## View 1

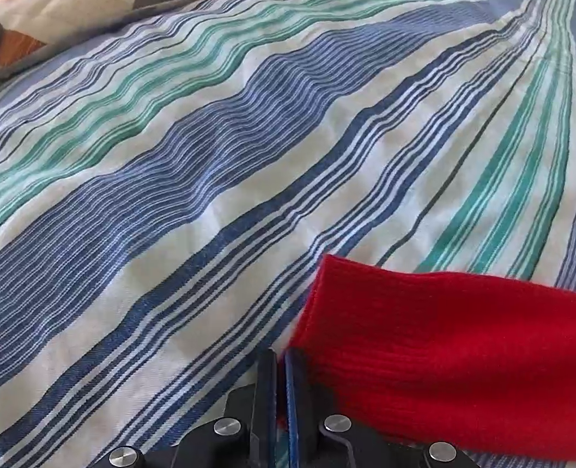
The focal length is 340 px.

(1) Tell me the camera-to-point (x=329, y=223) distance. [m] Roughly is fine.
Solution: 0.14
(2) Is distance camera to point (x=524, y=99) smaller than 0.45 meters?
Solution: yes
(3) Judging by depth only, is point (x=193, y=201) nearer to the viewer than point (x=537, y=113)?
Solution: yes
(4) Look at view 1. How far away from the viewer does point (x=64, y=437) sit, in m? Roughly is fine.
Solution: 0.08
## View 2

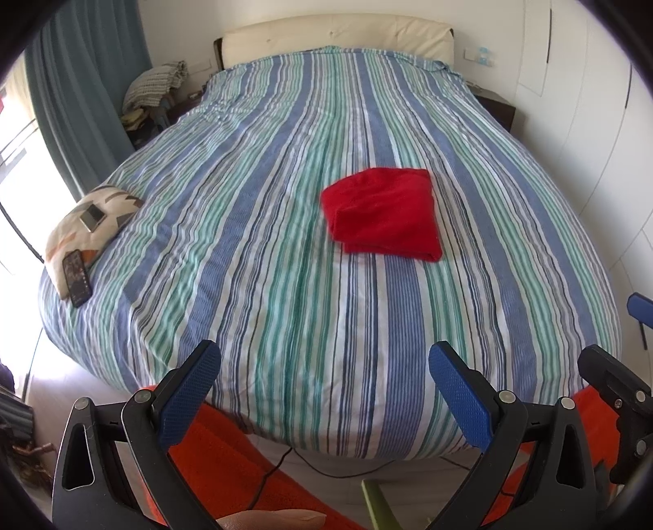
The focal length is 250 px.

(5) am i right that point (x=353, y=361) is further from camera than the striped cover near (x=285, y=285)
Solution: no
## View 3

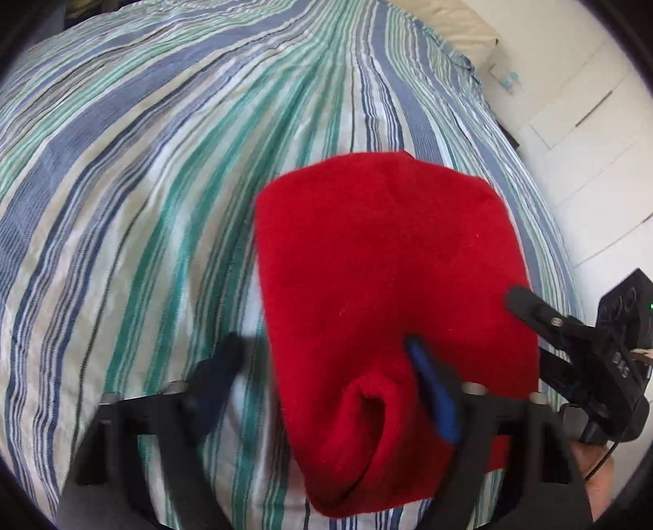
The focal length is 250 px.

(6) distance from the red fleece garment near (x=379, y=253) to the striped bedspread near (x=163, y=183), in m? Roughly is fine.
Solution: 0.13
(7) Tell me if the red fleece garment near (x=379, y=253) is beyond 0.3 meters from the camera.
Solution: no
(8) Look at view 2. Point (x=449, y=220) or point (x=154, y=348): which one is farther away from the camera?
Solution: point (x=449, y=220)
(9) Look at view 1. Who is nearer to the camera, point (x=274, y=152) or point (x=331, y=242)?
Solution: point (x=331, y=242)
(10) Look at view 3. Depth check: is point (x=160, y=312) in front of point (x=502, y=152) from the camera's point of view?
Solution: yes
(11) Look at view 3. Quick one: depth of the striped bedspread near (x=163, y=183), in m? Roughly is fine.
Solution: 0.12
